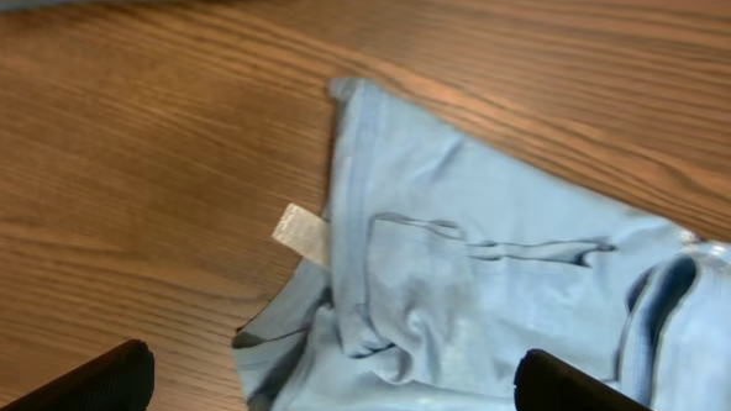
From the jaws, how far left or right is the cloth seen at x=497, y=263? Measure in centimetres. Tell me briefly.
About 10.6 centimeters to the right, I think.
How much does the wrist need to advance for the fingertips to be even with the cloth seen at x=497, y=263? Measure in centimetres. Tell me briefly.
Estimated 15.5 centimeters.
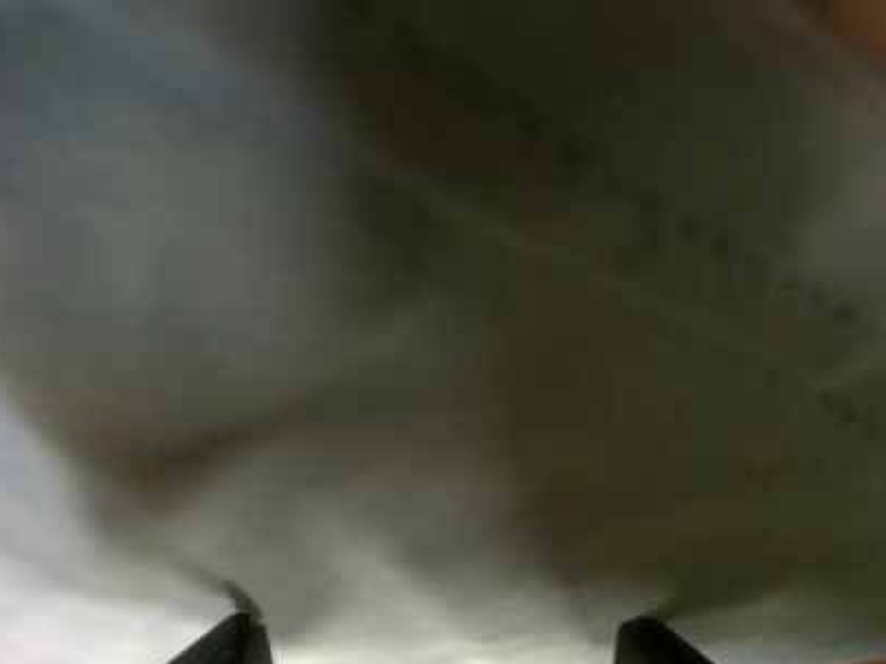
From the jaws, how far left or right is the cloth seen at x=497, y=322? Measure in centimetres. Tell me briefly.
About 0.5 centimeters to the right, I think.
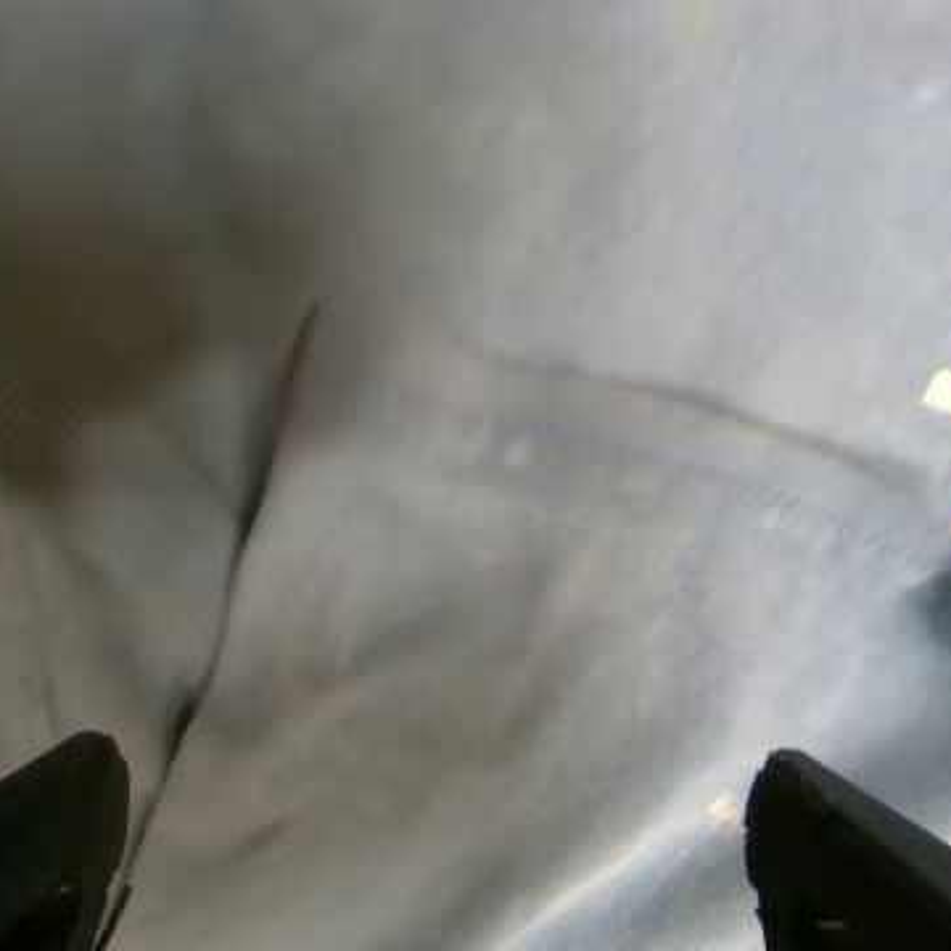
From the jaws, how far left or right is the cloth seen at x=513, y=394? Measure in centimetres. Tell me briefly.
About 1.1 centimeters to the right, I think.
